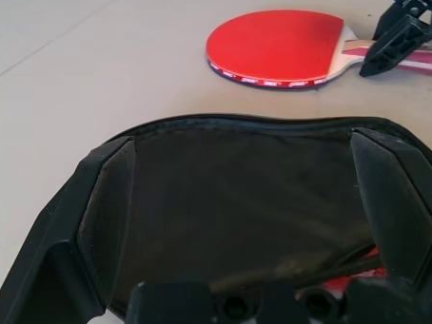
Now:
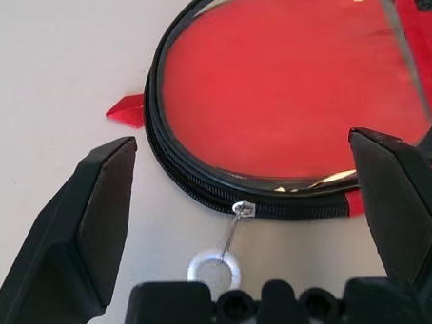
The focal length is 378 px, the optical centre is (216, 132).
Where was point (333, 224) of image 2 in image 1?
hidden
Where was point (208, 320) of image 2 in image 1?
on the gripper
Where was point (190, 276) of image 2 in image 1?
out of view
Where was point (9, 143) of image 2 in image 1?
hidden
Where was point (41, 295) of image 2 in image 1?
on the gripper
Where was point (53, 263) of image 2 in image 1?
on the gripper
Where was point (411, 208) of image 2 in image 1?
on the gripper
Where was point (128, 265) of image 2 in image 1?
out of view
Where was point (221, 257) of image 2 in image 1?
out of view
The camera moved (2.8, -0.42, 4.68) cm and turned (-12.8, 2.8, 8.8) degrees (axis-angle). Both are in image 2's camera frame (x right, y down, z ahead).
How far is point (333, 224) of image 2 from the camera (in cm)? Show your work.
Match in image 1: hidden, so can't triangulate
Depth ≈ 18.9 cm
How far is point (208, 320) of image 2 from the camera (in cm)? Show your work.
Match in image 1: it moves with the camera, so can't triangulate
Depth ≈ 6.0 cm
